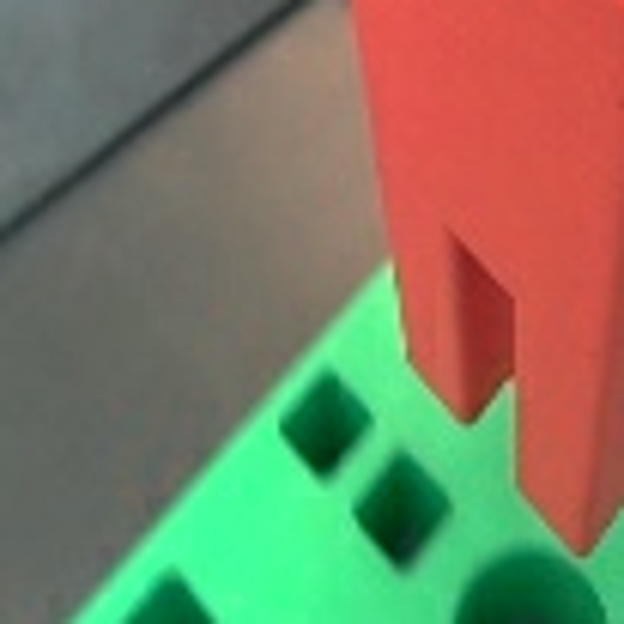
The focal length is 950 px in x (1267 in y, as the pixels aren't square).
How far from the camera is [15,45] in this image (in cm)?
48.2

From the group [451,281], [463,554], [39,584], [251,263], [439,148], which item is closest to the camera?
[439,148]

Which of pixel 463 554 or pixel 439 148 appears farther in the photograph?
pixel 463 554

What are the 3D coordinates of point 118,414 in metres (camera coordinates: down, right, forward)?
(0.032, -0.081, 0.428)

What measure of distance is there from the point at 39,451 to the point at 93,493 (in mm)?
31

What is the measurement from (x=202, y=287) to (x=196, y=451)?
6.4 cm

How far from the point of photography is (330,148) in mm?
476

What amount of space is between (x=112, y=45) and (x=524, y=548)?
294mm

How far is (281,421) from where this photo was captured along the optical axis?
35.8cm

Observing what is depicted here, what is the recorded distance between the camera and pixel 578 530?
208mm

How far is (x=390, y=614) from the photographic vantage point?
318 millimetres

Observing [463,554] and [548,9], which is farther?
[463,554]

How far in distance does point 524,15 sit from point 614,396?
0.068 meters

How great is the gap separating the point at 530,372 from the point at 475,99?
0.180 feet

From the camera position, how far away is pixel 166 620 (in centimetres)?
35.1

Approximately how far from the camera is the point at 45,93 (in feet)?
1.593

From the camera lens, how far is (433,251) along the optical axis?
188mm

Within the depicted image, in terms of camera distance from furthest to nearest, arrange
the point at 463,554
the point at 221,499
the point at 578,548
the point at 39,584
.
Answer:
the point at 39,584 > the point at 221,499 > the point at 463,554 > the point at 578,548

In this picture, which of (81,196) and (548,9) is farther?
(81,196)

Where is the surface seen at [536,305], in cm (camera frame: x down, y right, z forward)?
(-0.1, 3.9, 16.1)

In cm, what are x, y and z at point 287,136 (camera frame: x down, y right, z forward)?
(-6.7, -1.1, 48.5)

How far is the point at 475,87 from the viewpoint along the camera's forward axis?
5.44 inches

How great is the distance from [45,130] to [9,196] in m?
0.030
